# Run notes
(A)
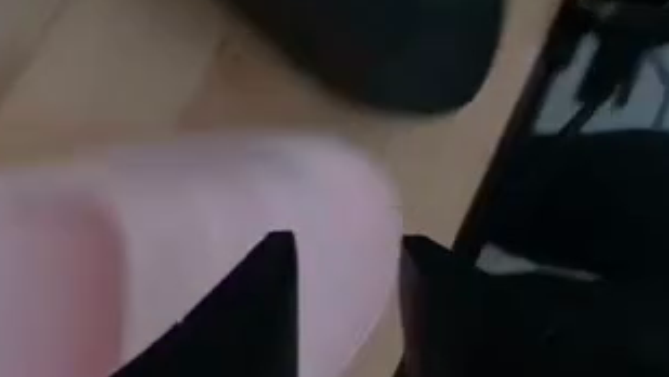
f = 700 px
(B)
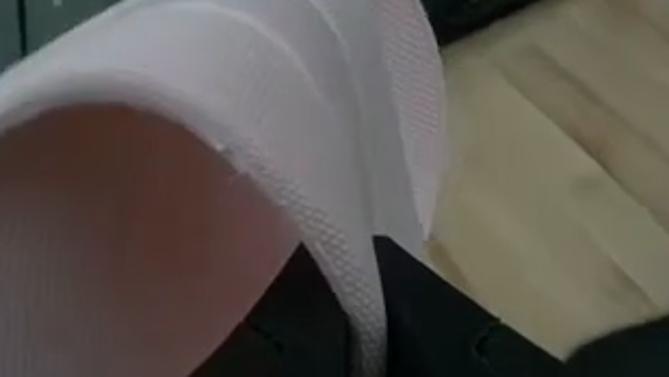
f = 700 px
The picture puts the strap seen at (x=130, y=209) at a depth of 137 mm.
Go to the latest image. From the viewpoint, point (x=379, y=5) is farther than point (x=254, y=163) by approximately 92 mm.
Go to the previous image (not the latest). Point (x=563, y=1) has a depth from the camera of 348 mm.
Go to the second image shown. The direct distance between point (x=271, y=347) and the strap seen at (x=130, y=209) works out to 76 mm.
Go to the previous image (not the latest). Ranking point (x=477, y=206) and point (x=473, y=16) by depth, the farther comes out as point (x=477, y=206).
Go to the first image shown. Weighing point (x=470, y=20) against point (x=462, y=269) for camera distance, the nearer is point (x=462, y=269).
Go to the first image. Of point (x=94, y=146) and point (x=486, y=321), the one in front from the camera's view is point (x=486, y=321).
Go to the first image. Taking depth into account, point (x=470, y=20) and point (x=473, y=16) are 2 mm apart.
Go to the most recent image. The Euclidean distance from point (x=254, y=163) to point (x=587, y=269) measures 414 mm.
